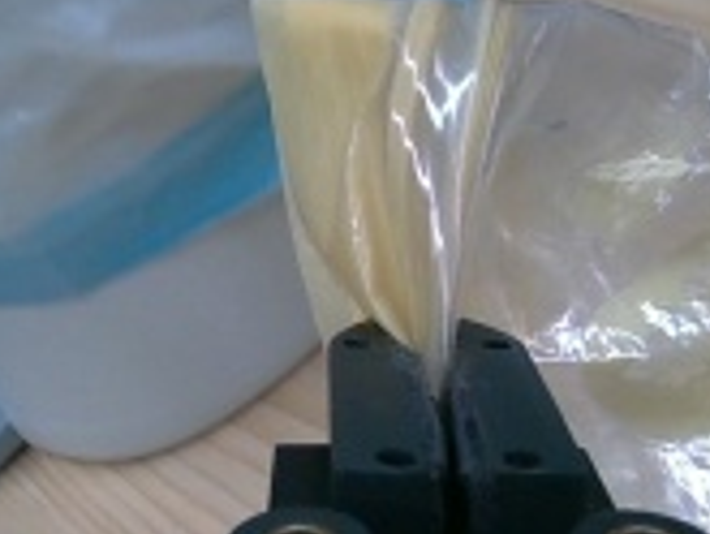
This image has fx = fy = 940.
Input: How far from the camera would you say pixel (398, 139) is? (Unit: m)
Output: 0.141m.
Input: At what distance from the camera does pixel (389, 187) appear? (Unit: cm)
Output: 13.6cm.
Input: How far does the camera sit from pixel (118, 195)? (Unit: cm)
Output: 20.6cm.
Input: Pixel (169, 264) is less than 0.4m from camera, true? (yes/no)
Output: Yes.
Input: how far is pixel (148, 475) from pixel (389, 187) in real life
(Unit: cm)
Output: 16.7cm.
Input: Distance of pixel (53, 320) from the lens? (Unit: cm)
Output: 22.6cm.
